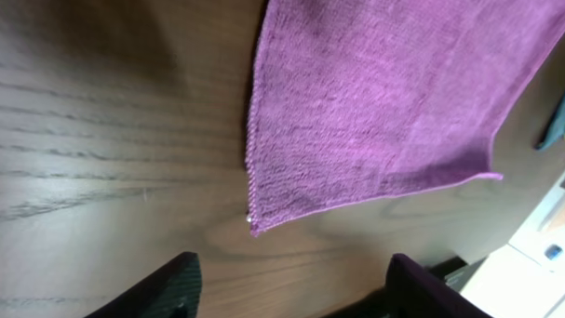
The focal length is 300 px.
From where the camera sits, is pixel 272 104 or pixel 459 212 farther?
pixel 459 212

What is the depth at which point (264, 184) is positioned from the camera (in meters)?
0.16

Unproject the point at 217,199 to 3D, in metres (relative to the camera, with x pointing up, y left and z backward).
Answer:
(-0.022, 0.035, -0.166)

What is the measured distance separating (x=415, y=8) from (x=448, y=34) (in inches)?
1.71

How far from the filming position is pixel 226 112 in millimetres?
141

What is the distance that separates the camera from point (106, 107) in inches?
4.47

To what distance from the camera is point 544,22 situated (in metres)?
0.25

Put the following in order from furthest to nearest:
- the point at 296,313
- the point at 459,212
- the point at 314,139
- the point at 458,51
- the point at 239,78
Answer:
the point at 459,212, the point at 296,313, the point at 458,51, the point at 314,139, the point at 239,78

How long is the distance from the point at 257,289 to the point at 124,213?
0.14 m

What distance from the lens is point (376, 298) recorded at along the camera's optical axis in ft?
1.37

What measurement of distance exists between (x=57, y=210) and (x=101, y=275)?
47 millimetres

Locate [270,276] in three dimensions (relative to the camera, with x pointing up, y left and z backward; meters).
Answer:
(-0.093, 0.009, -0.237)

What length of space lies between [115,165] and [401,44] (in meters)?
0.16

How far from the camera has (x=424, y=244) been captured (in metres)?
0.40

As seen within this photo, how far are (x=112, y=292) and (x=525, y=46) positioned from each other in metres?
0.36

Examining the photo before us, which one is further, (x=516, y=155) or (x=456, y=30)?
(x=516, y=155)

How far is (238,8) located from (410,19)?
0.10 meters

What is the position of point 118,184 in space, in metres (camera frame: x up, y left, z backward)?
(-0.011, 0.071, -0.132)

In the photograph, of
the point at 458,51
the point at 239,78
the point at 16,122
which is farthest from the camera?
the point at 458,51

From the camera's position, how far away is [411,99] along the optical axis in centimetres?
21.0

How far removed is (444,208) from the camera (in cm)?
37.3

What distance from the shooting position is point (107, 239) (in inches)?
5.62

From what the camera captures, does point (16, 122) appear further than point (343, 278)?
No
